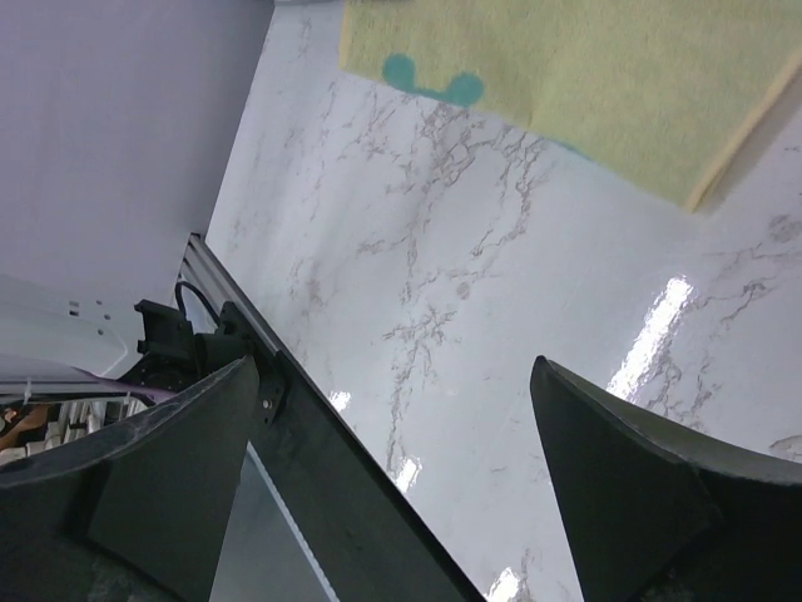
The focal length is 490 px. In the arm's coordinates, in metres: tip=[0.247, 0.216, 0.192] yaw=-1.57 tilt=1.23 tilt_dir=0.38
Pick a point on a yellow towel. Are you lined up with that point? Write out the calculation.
Yellow towel: at (653, 87)
Where the gripper would land if lowered vertically: (630, 382)
Offset right in the picture ≈ 0.036 m
Offset up in the picture ≈ 0.157 m
Picture right, in the arm's axes = (cos(yaw), sin(yaw)) = (cos(-1.57), sin(-1.57)) = (0.001, -1.000)
Picture up, in the arm's axes = (-sin(yaw), cos(yaw)) = (1.000, 0.001)
Move = offset right × picture right + offset up × picture up = 0.036 × (0.001, -1.000) + 0.157 × (1.000, 0.001) = (0.157, -0.036) m
Goal = tip + move = (0.247, 0.216) + (0.157, -0.036) = (0.404, 0.180) m
Length of the move = √(0.157² + (-0.036)²) = 0.161 m
Lined up (within 0.02 m)? 0.161 ≥ 0.02, so no
